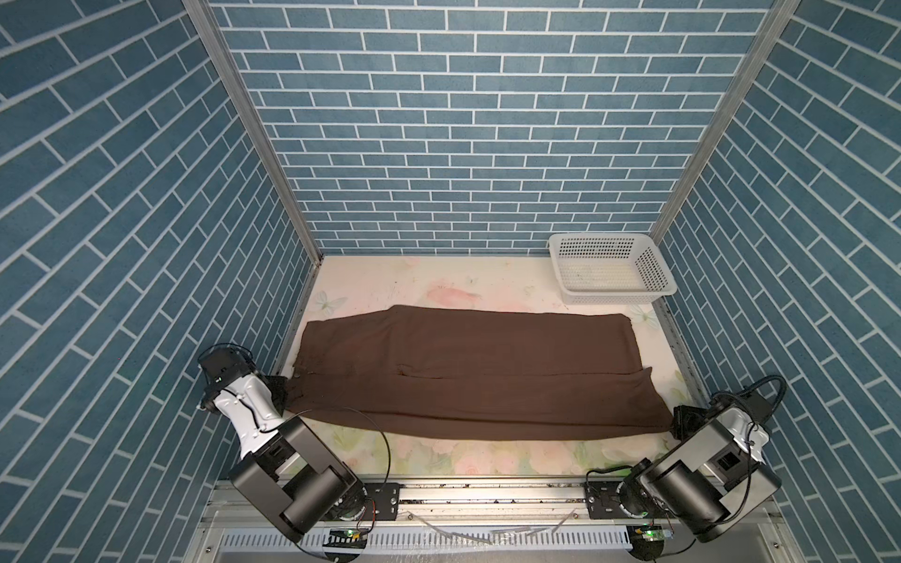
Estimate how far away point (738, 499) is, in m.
0.42
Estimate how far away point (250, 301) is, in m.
0.90
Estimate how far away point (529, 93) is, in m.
0.84
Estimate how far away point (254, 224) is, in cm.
91.4
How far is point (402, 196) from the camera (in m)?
1.08
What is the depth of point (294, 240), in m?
1.14
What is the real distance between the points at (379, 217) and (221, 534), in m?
0.88
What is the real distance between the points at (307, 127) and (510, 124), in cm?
53.7
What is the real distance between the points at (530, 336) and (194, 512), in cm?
86.8
